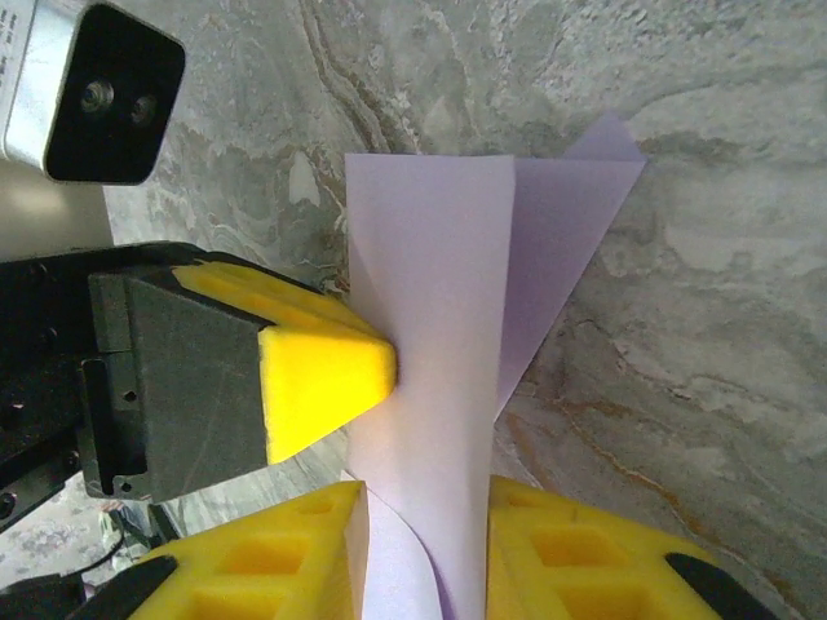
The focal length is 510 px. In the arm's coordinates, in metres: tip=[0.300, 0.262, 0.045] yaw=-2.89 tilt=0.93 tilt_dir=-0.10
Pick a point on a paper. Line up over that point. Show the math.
Paper: pixel (441, 248)
Spot straight below the gripper: (525, 455)
Offset right in the picture: about -0.023 m
Offset up in the picture: about 0.045 m
Picture right, in the arm's axes = (cos(yaw), sin(yaw)) = (cos(-2.89), sin(-2.89)) = (-0.969, -0.249)
Picture up, in the arm's axes = (-sin(yaw), cos(yaw)) = (0.249, -0.969)
Move = offset right * picture right + offset up * picture up = -0.023 * (-0.969, -0.249) + 0.045 * (0.249, -0.969) = (0.033, -0.038) m
Target = tip + move = (0.300, 0.262) + (0.033, -0.038) = (0.333, 0.224) m
Length of the move = sqrt(0.033^2 + (-0.038)^2) = 0.050 m
Lined up already (within 0.02 m)? 0.050 >= 0.02, so no
